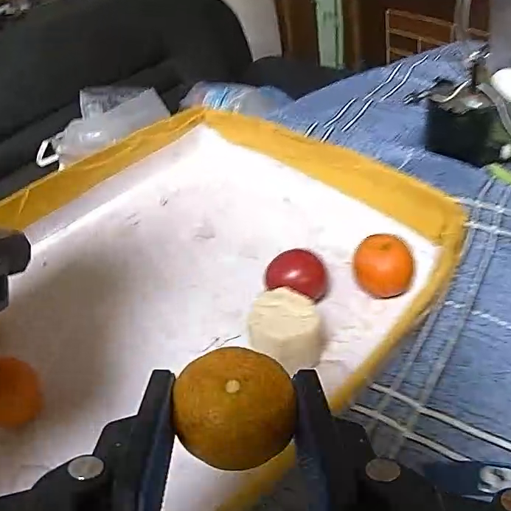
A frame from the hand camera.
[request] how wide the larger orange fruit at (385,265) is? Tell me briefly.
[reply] Somewhere near 3.3 centimeters.
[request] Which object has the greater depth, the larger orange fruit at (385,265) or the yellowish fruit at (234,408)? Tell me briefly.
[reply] The larger orange fruit is deeper.
